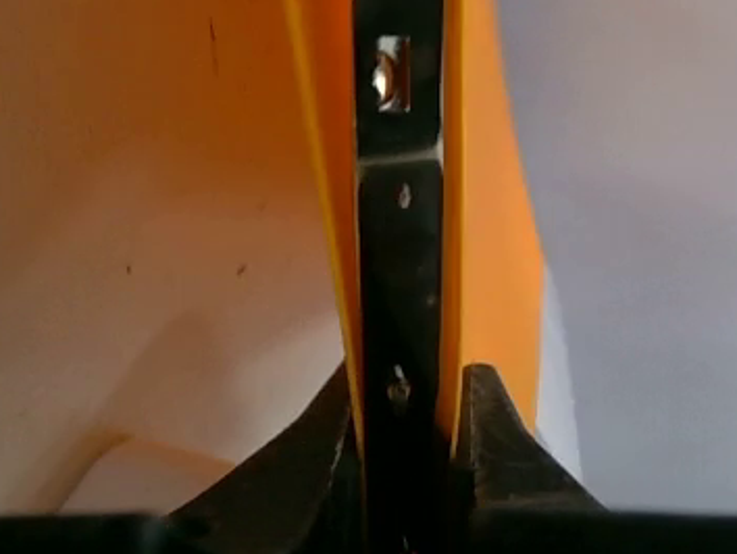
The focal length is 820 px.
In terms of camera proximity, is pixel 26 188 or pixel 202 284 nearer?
pixel 26 188

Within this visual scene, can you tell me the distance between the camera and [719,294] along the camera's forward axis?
1.600ft

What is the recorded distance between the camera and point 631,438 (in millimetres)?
575

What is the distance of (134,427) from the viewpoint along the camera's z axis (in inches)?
8.80

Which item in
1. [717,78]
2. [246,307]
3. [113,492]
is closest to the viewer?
[113,492]

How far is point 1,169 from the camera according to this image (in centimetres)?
17.1

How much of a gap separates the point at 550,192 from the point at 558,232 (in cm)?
2.8

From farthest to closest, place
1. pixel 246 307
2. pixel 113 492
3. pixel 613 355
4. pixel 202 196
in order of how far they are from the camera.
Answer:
pixel 613 355, pixel 246 307, pixel 202 196, pixel 113 492

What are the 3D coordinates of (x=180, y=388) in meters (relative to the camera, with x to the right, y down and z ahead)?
(-0.053, 0.032, 0.238)

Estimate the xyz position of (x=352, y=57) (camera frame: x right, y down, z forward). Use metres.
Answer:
(-0.002, -0.026, 0.098)

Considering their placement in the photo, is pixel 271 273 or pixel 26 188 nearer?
pixel 26 188

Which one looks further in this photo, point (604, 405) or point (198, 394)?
point (604, 405)

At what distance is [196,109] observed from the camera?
0.224 meters

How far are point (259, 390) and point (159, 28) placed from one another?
0.412 ft

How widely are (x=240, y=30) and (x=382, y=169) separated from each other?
5.97 inches

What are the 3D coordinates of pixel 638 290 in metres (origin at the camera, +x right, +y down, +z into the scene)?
(0.173, 0.009, 0.509)

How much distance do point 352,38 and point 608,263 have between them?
44.0cm

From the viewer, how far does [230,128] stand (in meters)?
0.239

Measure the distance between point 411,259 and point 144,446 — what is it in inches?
5.16

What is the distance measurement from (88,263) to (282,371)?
10.8cm

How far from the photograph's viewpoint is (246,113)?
246 mm

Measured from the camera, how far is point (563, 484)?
0.285ft

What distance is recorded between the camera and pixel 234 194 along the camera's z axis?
248mm
